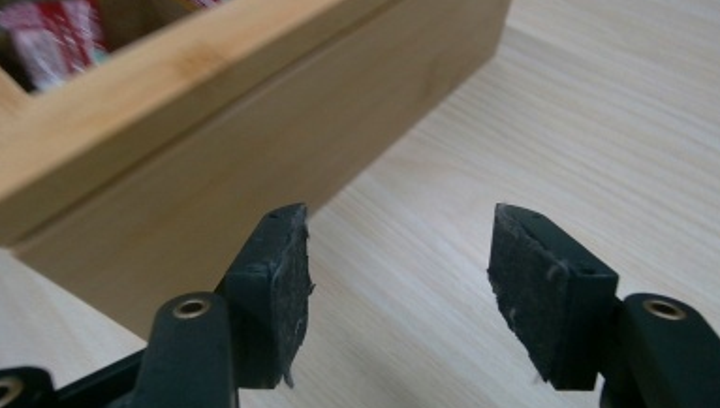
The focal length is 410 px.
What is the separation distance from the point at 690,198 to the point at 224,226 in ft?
0.660

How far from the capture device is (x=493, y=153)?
0.200 meters

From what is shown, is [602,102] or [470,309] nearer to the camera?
[470,309]

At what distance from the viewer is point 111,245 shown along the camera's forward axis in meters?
0.104

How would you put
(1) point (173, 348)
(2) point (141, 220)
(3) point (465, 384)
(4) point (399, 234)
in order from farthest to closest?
(4) point (399, 234) → (3) point (465, 384) → (2) point (141, 220) → (1) point (173, 348)

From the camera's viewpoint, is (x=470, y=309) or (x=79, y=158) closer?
(x=79, y=158)

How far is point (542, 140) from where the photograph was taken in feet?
0.670

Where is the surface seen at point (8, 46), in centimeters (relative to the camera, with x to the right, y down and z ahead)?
(-10.3, -4.6, 12.0)

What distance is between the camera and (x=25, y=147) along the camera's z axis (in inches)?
3.32

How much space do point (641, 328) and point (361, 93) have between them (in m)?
0.120

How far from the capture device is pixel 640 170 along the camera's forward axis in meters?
0.193

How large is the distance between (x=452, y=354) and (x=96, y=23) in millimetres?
160

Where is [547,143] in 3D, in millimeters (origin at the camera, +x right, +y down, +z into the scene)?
(94, -30, 203)

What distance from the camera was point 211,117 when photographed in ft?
0.347

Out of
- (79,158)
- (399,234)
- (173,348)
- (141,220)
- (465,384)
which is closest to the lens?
(173,348)

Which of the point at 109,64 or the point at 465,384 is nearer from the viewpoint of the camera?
the point at 109,64

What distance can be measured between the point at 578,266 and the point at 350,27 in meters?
0.098

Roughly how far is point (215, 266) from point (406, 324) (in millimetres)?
72

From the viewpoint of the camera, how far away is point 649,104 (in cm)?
21.9

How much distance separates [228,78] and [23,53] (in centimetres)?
6.6

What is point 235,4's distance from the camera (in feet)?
0.375

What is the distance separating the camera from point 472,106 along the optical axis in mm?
219

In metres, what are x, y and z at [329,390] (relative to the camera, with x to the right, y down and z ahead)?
(-0.010, 0.063, 0.139)
